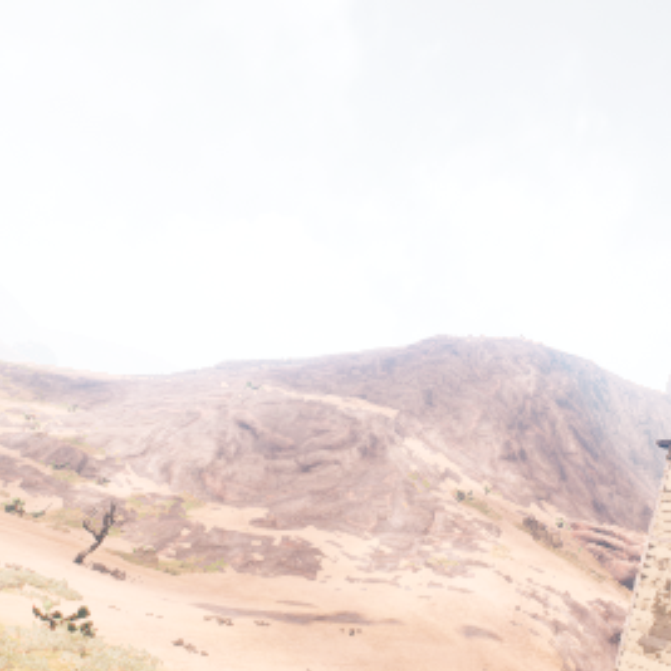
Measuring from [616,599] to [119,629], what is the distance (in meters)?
23.8

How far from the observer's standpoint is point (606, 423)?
6698 centimetres

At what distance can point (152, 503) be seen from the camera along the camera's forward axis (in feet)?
118

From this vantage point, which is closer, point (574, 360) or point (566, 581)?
point (566, 581)

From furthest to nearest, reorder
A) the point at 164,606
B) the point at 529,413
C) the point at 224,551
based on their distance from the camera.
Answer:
the point at 529,413 > the point at 224,551 > the point at 164,606

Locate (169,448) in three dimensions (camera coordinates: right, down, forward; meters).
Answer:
(-8.31, 6.13, 43.02)

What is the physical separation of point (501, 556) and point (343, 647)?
13591mm

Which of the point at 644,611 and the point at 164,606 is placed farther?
the point at 164,606

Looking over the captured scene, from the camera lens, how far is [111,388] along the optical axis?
203 feet

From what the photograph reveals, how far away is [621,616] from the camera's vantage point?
30268mm

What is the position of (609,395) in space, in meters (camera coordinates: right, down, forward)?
(25.07, 5.83, 70.21)

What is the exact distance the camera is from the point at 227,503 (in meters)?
40.6

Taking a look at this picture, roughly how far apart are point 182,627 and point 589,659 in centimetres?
1536

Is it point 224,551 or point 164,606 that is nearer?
point 164,606

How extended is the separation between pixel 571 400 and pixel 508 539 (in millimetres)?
28392

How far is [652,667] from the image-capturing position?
47.9 ft

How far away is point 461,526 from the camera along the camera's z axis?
35434 mm

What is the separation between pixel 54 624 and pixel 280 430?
3099cm

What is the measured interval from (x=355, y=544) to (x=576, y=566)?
33.5 feet

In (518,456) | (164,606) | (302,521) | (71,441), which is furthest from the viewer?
(518,456)

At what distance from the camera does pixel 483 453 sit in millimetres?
49676

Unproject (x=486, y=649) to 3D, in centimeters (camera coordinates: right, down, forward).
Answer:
(452, 933, 2300)

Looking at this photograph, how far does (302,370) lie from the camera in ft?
202
